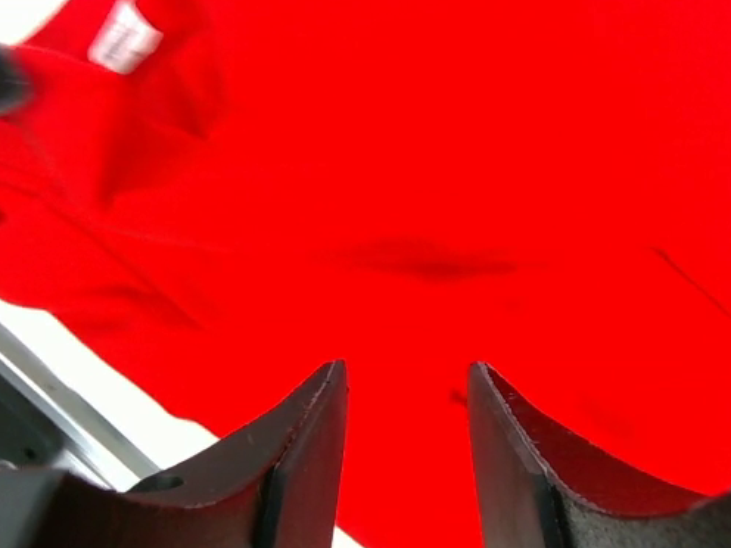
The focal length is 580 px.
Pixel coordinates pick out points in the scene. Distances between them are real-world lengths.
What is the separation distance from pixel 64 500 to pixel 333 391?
0.090 m

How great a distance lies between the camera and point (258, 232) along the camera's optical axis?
9.76 inches

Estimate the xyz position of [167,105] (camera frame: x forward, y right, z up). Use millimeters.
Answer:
(249, -81, 69)

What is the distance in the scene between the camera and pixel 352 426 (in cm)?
26.0

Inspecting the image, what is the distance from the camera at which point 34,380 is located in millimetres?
310

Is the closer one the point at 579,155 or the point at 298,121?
the point at 579,155

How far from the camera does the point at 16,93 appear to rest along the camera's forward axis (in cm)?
14.9

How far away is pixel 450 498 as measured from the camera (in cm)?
25.4

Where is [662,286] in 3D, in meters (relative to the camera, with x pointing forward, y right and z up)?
(0.211, 0.112, -0.005)

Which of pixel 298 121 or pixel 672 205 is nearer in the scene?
pixel 672 205

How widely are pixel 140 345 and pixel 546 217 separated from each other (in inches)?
7.57

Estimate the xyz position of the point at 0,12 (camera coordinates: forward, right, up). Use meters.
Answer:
(0.269, -0.158, 0.113)

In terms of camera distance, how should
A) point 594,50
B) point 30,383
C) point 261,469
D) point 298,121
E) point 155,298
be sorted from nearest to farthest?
point 261,469 → point 594,50 → point 298,121 → point 155,298 → point 30,383

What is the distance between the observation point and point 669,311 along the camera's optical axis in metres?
0.212

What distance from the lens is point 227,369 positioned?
270 mm

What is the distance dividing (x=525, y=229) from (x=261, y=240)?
10.9 cm

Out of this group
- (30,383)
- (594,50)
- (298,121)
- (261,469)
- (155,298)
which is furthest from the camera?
(30,383)

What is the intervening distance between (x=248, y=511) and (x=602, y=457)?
2.03 inches

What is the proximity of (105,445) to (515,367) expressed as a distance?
21.6 centimetres

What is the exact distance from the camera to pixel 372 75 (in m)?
0.223

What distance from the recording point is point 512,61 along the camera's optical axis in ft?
0.683

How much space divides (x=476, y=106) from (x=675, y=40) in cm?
7.0

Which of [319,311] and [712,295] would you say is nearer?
[712,295]
